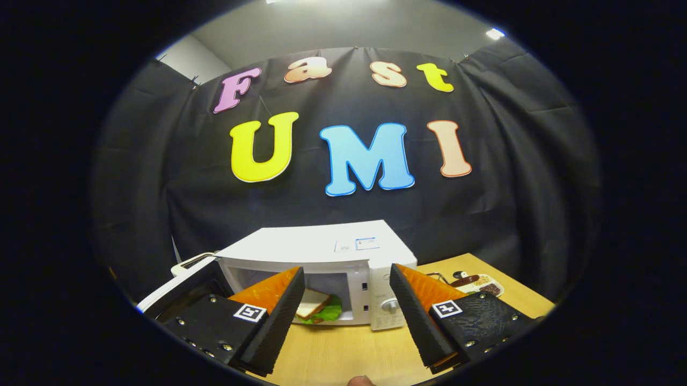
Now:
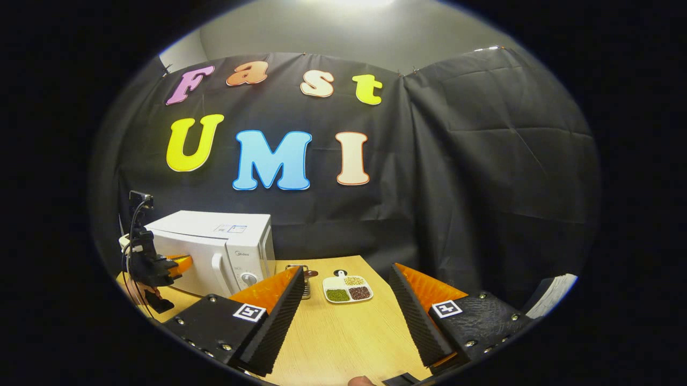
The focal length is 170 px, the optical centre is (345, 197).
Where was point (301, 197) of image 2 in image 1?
[406, 196]
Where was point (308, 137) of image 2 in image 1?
[402, 128]
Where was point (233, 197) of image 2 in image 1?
[326, 205]
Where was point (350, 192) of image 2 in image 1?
[453, 184]
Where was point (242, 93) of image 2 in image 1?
[310, 88]
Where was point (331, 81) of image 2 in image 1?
[400, 71]
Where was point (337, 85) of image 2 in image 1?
[406, 75]
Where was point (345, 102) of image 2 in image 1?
[421, 90]
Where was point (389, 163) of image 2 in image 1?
[483, 150]
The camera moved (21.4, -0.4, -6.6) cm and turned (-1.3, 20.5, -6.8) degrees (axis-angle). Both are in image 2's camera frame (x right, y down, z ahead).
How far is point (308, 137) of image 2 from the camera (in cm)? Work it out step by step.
In image 1: (402, 128)
Lens distortion: too large to triangulate
Depth ≈ 73.9 cm
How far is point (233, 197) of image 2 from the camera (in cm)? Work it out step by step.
In image 1: (326, 205)
Lens distortion: too large to triangulate
Depth ≈ 62.8 cm
